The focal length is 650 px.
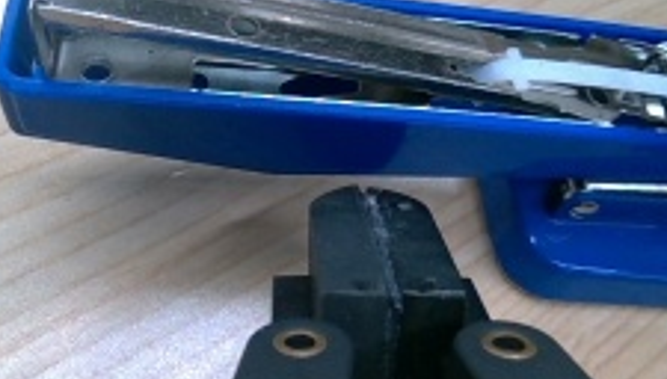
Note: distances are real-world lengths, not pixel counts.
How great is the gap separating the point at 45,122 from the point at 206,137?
2.1 centimetres

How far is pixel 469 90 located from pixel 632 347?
0.058 metres

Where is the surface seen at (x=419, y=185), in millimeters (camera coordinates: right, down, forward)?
(17, -1, 129)

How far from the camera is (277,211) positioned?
0.390 feet

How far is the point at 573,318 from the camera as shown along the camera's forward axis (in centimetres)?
11.9

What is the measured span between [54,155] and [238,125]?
0.052 metres

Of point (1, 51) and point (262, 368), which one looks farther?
point (1, 51)

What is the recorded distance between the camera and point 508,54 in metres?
0.104

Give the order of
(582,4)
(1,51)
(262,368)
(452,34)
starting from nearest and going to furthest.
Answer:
(262,368)
(1,51)
(452,34)
(582,4)

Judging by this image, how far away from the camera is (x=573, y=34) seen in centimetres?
11.1

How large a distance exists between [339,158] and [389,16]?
2.1 centimetres

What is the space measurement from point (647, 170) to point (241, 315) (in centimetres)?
7.1

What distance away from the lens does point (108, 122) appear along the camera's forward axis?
8.6 cm

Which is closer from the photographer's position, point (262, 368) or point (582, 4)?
point (262, 368)

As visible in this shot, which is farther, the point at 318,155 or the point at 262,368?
the point at 318,155

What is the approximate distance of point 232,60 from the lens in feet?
0.272

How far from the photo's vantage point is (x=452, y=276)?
0.212 feet

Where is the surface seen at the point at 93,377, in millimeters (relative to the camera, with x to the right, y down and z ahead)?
(-37, 29, 95)

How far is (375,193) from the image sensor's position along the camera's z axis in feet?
0.291

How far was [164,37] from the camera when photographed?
0.079 metres

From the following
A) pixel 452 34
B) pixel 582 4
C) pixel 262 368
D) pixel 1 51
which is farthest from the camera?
pixel 582 4

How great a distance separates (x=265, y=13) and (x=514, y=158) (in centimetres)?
4.4

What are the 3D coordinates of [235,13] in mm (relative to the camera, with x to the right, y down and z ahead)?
(-13, -22, 83)
